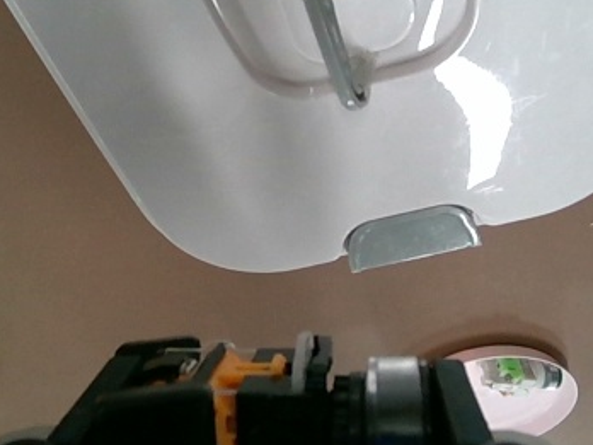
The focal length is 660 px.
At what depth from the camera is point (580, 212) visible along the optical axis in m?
0.525

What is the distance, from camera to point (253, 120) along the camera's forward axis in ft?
0.893

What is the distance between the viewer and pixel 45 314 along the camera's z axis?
595 mm

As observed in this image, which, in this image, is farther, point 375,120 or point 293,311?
point 293,311

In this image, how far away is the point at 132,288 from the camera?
1.885 feet

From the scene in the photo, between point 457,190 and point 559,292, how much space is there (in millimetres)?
349

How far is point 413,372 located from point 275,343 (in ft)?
1.644

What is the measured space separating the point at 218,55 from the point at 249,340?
1.375 feet

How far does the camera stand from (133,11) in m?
0.237

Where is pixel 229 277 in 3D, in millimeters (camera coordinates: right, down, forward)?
(-56, 45, 568)

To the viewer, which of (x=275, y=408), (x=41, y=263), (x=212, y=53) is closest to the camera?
(x=275, y=408)

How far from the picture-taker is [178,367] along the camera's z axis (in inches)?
5.97

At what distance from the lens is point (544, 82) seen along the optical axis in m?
0.259

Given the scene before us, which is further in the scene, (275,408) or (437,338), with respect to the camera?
(437,338)

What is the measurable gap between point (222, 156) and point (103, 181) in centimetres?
23.1

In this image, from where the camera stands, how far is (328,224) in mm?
315

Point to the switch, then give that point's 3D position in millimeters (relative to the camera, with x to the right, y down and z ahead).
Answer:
[512,375], at (210, 148, 647)

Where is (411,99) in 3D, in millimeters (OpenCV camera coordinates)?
(47, -50, 265)
